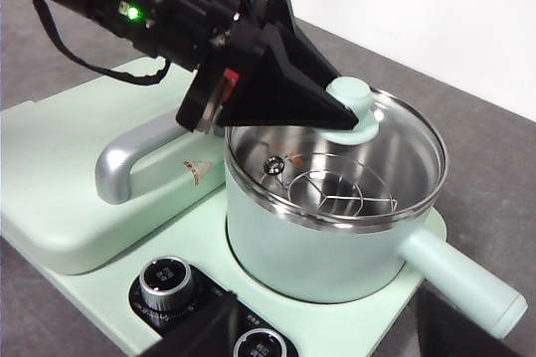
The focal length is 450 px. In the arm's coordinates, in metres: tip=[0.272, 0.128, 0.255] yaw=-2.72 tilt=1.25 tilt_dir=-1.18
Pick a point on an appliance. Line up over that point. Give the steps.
Appliance: pixel (60, 229)
Spot straight below the gripper: below the picture
Error right in the picture ≈ -0.169 m
Error up in the picture ≈ 0.143 m
Picture right, in the arm's axes = (cos(yaw), sin(yaw)) = (cos(-2.72), sin(-2.72)) = (-0.912, -0.409)
Picture up, in the arm's axes = (-sin(yaw), cos(yaw)) = (0.409, -0.912)
Move = error right × picture right + error up × picture up = -0.169 × (-0.912, -0.409) + 0.143 × (0.409, -0.912) = (0.213, -0.061) m
Target = tip + move = (0.272, 0.128) + (0.213, -0.061) = (0.485, 0.067) m
Distance to move = √(0.213² + (-0.061)²) = 0.222 m
Already lined up (within 0.02 m)? 0.222 ≥ 0.02, so no
